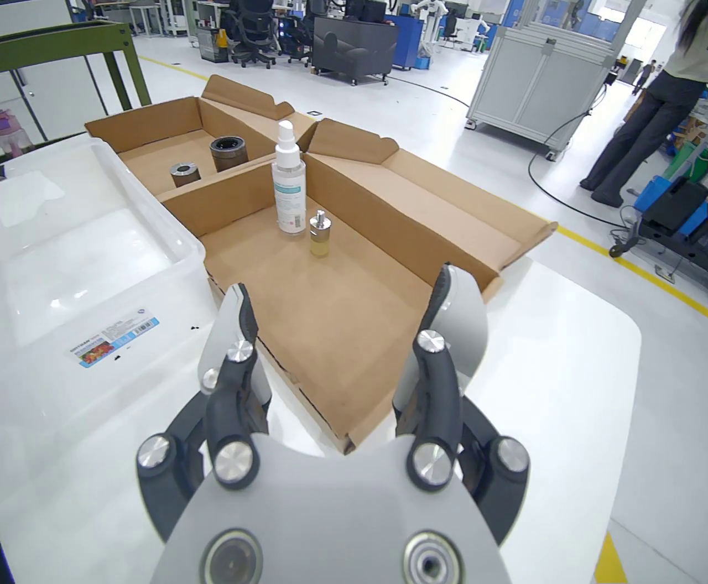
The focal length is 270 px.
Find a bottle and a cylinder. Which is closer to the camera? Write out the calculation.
Bottle: at (289, 169), depth: about 30.2 cm
Cylinder: at (229, 152), depth: about 37.7 cm
Depths: 30.2 < 37.7
Closer to the camera: bottle
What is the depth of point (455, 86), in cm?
383.5
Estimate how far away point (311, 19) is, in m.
3.319
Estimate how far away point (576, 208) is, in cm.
174.3
